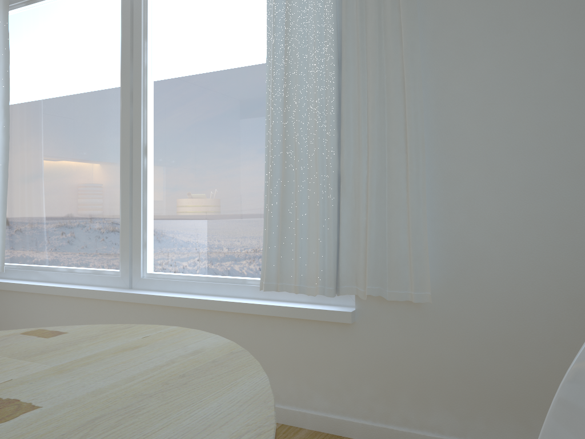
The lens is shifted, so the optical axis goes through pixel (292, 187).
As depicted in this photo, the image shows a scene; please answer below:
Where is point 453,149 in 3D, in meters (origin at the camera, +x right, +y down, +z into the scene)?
(0.65, -0.15, 2.03)

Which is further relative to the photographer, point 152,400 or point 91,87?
point 91,87

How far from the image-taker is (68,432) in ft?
1.88

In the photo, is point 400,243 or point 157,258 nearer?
point 400,243

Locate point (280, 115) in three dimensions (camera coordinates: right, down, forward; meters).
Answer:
(-0.05, -0.33, 2.33)

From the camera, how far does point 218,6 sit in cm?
269

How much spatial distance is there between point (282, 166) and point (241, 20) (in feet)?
2.80

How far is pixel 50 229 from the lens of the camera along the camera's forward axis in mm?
3233

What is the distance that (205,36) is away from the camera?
2727 mm

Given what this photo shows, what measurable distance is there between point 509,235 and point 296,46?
120 cm

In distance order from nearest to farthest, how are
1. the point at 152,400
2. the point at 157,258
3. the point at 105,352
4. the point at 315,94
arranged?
the point at 152,400 < the point at 105,352 < the point at 315,94 < the point at 157,258

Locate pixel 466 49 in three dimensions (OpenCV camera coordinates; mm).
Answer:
(695, -551, 2019)

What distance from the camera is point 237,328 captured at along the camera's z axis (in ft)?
8.06

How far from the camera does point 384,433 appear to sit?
6.90ft

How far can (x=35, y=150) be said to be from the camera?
333cm

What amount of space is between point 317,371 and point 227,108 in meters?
1.37

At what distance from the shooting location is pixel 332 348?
2231 mm

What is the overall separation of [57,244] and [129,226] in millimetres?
654

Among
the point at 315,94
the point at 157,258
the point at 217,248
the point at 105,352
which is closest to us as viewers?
the point at 105,352

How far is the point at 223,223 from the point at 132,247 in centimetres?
64

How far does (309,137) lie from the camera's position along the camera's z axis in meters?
2.21

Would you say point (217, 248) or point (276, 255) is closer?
point (276, 255)

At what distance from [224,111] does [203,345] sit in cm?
185
